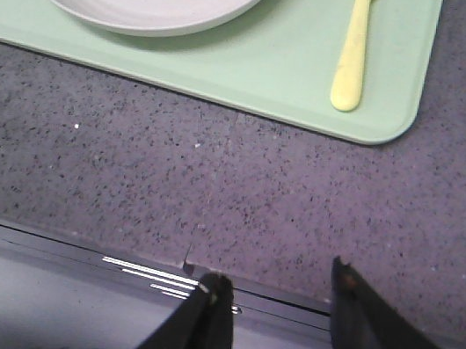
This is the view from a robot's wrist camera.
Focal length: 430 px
Query: To come at the fork at pixel (x=347, y=80) from its side facing the gripper, should you approach it from its left or right, in the camera's view? Answer in JSON.
Result: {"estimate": "left"}
Query: If the plate at pixel (x=128, y=9) were slid straight up to the top edge of the photo, would it still be in the right half? Answer in JSON.
Result: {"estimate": "no"}
